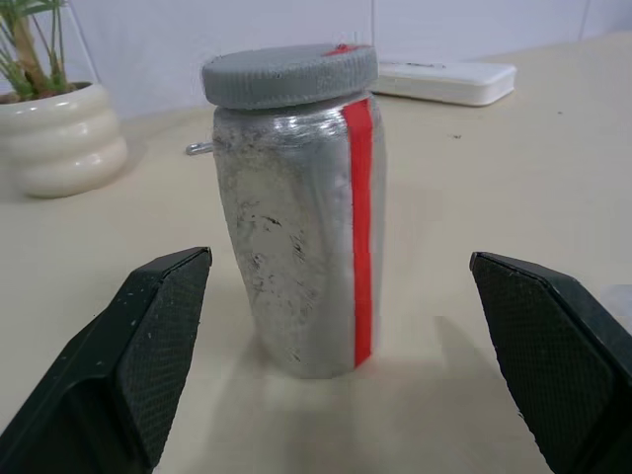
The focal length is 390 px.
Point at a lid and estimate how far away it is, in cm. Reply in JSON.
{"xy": [271, 78], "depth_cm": 8.7}
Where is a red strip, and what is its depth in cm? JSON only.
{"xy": [356, 114], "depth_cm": 9.4}
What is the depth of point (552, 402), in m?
0.07
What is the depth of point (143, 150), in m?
0.40
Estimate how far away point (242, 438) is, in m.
0.12
